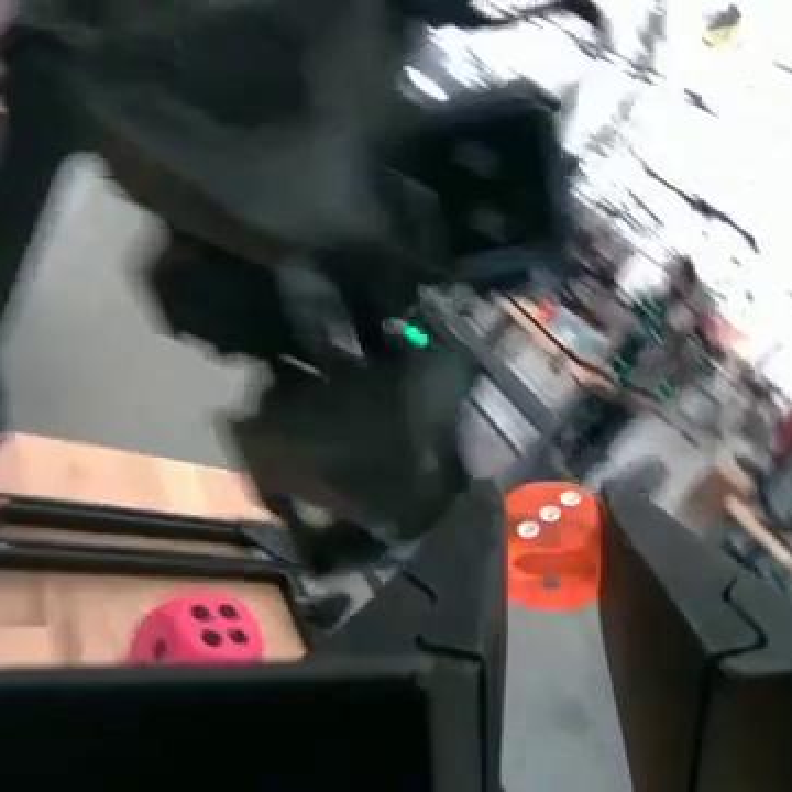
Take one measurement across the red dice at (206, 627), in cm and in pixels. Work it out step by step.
Actual span ≈ 9.5 cm
Endpoints: (137, 627), (260, 627)
Span in the image = 260 - 137 = 123 px
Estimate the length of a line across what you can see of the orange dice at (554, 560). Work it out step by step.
Actual span ≈ 1.8 cm
Endpoints: (554, 482), (554, 610)
Span in the image = 610 - 482 = 128 px
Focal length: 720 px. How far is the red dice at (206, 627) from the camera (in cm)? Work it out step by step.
Distance from the camera = focal length × actual span / span in the image = 720 × 9.5 / 123 = 55.6 cm
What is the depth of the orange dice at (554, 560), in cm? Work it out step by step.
Distance from the camera = focal length × actual span / span in the image = 720 × 1.8 / 128 = 10.1 cm
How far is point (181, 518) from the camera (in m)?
0.759
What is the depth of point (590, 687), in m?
2.878
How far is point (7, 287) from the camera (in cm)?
49.8
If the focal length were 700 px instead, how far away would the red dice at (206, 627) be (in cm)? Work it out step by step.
Distance from the camera = focal length × actual span / span in the image = 700 × 9.5 / 123 = 54.1 cm
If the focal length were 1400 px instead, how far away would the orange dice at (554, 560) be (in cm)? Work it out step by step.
Distance from the camera = focal length × actual span / span in the image = 1400 × 1.8 / 128 = 19.7 cm
